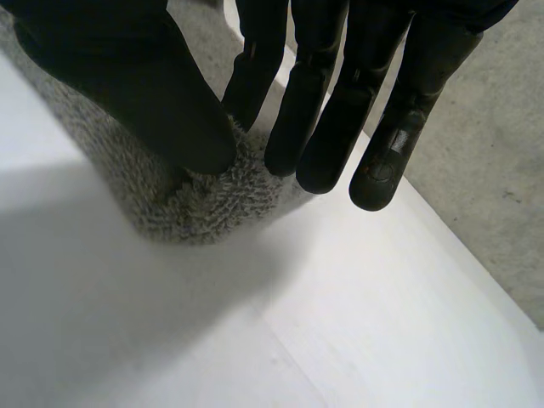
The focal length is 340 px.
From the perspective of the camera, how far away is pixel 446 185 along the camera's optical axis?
0.592 meters

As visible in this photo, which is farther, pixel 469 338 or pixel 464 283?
pixel 464 283

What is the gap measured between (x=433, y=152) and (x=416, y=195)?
0.084 metres

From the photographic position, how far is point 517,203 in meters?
0.547

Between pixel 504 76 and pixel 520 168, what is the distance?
15.0 centimetres

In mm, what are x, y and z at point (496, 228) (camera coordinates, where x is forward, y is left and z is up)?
(567, -390, -46)

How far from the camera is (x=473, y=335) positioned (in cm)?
32.4

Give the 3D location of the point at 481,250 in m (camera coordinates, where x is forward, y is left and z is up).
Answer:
(0.585, -0.374, -0.087)

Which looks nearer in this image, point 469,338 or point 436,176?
point 469,338

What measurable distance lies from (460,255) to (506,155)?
186 millimetres

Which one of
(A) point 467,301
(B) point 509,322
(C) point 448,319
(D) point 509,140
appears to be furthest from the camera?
(D) point 509,140

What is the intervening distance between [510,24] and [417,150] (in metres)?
0.226

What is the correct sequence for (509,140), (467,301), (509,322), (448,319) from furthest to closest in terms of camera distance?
(509,140)
(509,322)
(467,301)
(448,319)

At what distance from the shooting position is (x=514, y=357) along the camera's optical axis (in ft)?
1.204

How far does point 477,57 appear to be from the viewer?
1.756ft

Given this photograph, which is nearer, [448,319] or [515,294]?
[448,319]

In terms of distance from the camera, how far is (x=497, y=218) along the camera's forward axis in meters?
0.565

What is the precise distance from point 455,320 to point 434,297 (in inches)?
1.14

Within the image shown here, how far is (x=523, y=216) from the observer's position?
0.547 meters

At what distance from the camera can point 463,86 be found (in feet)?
1.808

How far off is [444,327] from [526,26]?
48.6 centimetres

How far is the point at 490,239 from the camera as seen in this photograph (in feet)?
1.887

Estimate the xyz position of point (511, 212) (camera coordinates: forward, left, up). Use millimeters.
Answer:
(554, -405, -18)
